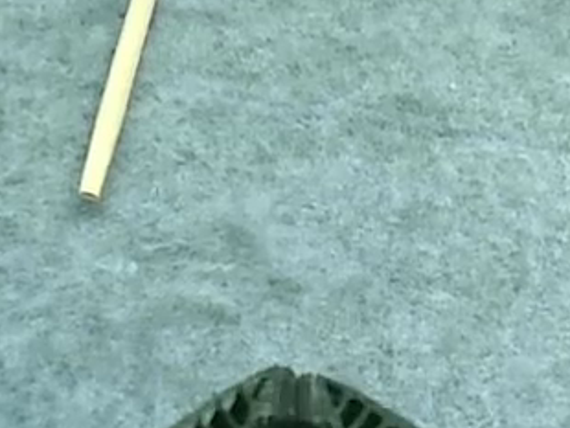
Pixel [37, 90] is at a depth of 20.0 centimetres.
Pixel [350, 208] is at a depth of 20.2 centimetres.
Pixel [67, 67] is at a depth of 20.4 centimetres.
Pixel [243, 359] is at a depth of 18.3 centimetres.
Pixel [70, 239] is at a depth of 18.6 centimetres.
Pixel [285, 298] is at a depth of 18.9 centimetres.
